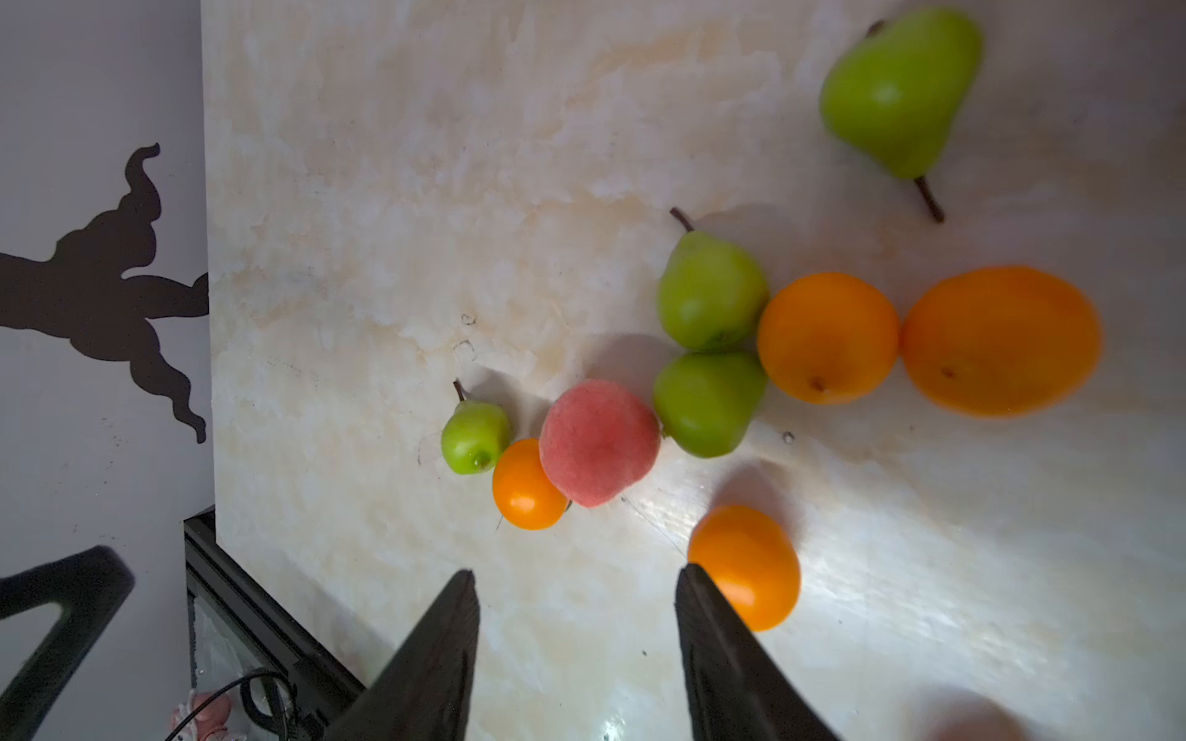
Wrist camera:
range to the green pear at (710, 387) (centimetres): 12
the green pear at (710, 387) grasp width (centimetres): 3
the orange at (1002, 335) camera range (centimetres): 9
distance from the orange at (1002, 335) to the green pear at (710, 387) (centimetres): 6
